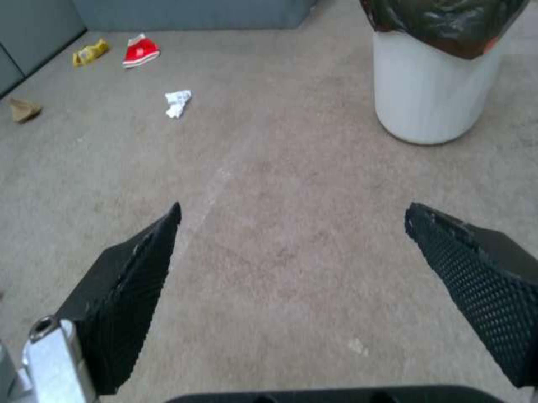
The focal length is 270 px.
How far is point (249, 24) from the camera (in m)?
1.115
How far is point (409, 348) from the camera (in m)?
0.370
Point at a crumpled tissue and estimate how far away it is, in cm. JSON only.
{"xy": [178, 102], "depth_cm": 90.8}
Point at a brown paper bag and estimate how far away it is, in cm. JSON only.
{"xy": [23, 109], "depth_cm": 118.0}
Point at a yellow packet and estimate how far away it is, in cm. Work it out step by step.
Position in the image: (90, 52)
Edges: (71, 62), (107, 44)
Size in pixels = sqrt((107 - 71)**2 + (62 - 44)**2) = 40 px
Physical size ~ 19.9 cm
Depth = focal length * physical size / size in pixels = 270 * 19.9 / 40 = 134.3 cm
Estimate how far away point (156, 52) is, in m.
1.196
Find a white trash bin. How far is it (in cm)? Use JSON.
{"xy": [428, 93], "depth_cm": 46.8}
